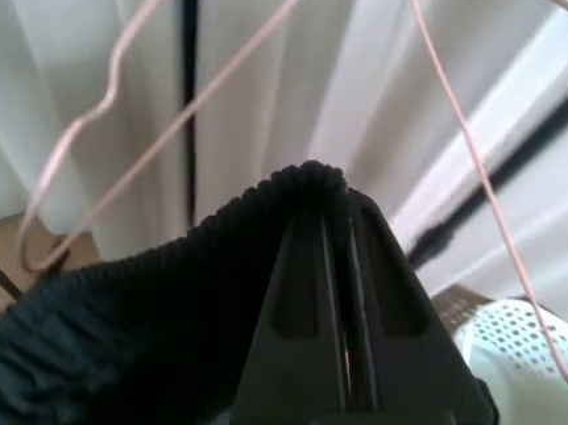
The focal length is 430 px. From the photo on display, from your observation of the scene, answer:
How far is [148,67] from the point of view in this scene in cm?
57.9

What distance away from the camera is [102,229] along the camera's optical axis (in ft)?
3.440

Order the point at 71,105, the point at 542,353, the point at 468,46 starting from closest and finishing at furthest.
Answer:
the point at 468,46 < the point at 71,105 < the point at 542,353

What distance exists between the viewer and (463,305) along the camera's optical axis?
1228 millimetres

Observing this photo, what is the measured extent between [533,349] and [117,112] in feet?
3.763

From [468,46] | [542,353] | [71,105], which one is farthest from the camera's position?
[542,353]

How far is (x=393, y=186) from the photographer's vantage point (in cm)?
74.5

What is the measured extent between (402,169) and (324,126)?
15.9 cm

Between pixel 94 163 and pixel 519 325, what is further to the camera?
pixel 519 325

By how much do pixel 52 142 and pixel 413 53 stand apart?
67.0 cm

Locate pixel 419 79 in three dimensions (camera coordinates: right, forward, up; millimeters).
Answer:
(172, 532, 168)

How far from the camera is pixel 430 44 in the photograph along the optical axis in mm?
483

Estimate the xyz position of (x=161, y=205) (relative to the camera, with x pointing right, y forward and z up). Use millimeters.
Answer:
(-263, 931, 13)

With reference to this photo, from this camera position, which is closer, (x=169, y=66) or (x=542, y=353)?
(x=169, y=66)

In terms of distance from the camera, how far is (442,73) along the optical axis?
20.25 inches

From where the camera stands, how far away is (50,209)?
39.57 inches

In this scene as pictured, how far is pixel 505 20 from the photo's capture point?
43.8 cm

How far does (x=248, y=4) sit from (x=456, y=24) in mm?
229

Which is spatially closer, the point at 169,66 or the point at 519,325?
the point at 169,66

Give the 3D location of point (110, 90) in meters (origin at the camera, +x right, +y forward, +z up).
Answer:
(-0.253, 0.632, 0.179)

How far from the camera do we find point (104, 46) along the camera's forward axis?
0.566 metres

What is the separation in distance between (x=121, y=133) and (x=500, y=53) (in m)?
0.573

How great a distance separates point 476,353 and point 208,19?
3.724 feet
